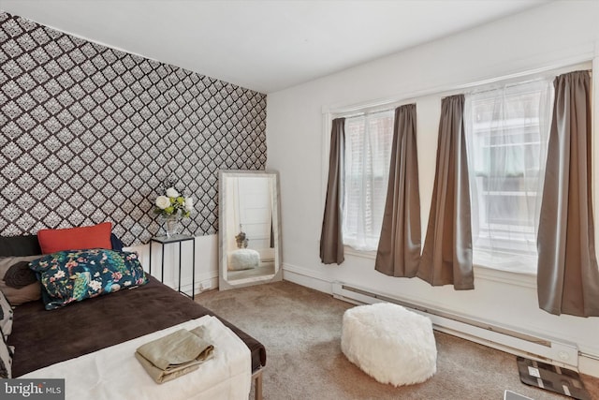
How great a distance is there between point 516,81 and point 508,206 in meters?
0.95

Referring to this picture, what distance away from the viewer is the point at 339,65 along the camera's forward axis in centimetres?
315

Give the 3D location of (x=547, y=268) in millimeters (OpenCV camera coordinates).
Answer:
(1712, 471, 2051)

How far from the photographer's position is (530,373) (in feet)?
6.57

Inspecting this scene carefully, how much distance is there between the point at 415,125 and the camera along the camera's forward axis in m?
2.73

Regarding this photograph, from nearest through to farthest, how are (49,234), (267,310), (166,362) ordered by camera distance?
(166,362)
(49,234)
(267,310)

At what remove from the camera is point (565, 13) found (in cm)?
203

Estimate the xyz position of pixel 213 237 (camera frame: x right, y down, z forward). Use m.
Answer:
(-1.05, 0.46, 3.63)

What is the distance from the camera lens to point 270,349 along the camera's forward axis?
7.49 ft

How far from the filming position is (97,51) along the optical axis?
269 centimetres

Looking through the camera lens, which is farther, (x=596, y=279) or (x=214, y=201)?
(x=214, y=201)

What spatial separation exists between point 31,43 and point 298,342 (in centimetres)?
318

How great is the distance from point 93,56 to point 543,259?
156 inches

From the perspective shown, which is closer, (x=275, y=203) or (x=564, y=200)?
(x=564, y=200)

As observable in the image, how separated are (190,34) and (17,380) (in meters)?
2.52

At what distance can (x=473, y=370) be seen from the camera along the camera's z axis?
2.06 meters

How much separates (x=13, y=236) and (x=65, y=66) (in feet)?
4.74

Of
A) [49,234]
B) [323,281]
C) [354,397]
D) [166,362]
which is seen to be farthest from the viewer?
[323,281]

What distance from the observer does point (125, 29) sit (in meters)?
2.47

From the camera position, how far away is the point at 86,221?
2.67 m

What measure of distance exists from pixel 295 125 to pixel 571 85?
2625mm

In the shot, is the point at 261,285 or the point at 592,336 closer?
the point at 592,336

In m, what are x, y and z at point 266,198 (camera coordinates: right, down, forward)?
(-0.44, -0.02, 3.91)
